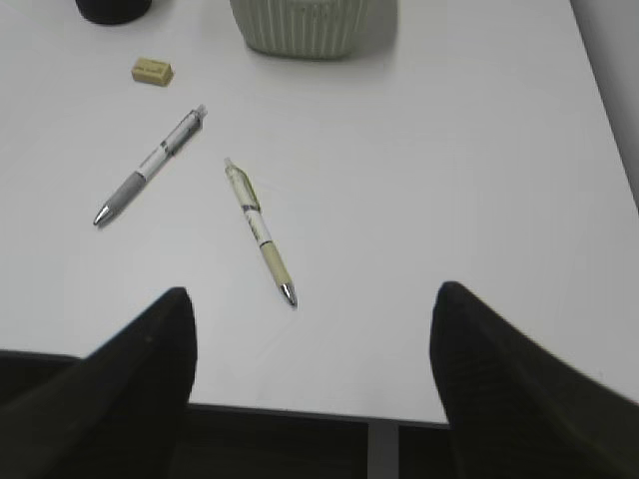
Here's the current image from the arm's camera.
Measured at the fingertips, my distance to the cream pen at column 260, row 231 is eleven inches.
